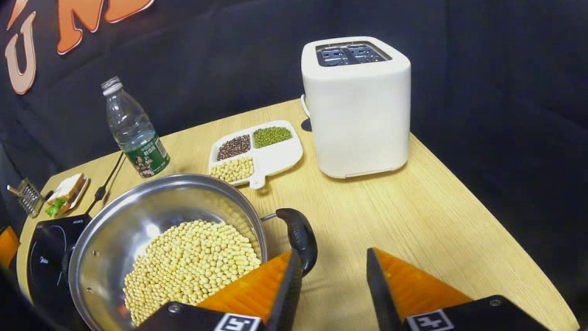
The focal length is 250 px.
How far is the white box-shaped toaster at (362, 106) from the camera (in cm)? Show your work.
Physical size ≈ 11.2 cm
Edges: (307, 109), (411, 104)
Size in the image = √((411 − 307)² + (109 − 104)²) = 104 px
Depth = focal length × physical size ÷ size in the image = 250 × 11.2 ÷ 104 = 26.9 cm
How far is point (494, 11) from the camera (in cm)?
43.6
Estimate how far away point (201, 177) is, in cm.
25.3
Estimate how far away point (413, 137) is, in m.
0.37
